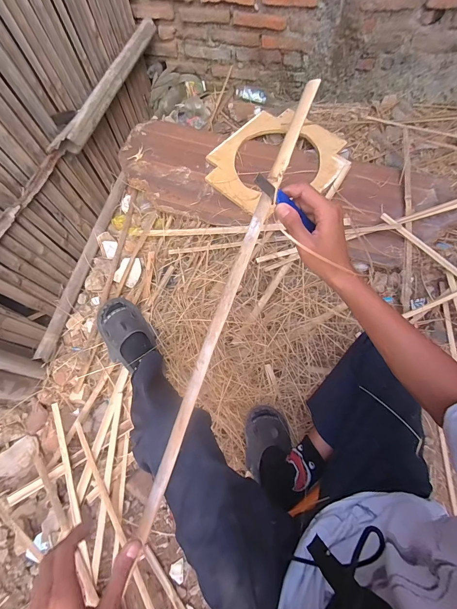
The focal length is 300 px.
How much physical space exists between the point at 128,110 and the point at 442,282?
138.6cm

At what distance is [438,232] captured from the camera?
1.003 meters

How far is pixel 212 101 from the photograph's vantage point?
1.355 meters

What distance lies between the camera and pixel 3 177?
76.9 centimetres

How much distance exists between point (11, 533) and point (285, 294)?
1.005m

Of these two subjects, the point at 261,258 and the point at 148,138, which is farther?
the point at 148,138

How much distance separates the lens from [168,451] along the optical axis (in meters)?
0.403

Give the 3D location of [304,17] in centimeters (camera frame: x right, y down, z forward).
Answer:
(28.0, -106.0, 109.5)

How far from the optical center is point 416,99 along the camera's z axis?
1.264 metres

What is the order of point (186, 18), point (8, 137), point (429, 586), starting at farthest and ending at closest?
point (186, 18) → point (8, 137) → point (429, 586)

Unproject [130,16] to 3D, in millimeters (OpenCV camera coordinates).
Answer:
(-370, -1087, 1119)

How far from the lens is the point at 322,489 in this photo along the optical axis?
64.3 centimetres

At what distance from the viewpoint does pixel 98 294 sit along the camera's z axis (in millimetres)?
1027

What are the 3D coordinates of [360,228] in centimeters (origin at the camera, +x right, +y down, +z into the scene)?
(43.9, -25.4, 98.8)

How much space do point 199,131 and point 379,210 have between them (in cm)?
80.3

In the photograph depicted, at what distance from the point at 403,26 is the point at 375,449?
1.436 metres

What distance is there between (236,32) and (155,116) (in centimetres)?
46.0

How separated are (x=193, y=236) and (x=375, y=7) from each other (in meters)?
1.019

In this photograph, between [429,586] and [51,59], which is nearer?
[429,586]

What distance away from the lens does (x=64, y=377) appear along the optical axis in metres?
0.934

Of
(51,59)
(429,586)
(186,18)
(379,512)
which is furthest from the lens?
(186,18)

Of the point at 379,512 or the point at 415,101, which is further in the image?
the point at 415,101

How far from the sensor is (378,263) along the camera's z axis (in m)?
0.999
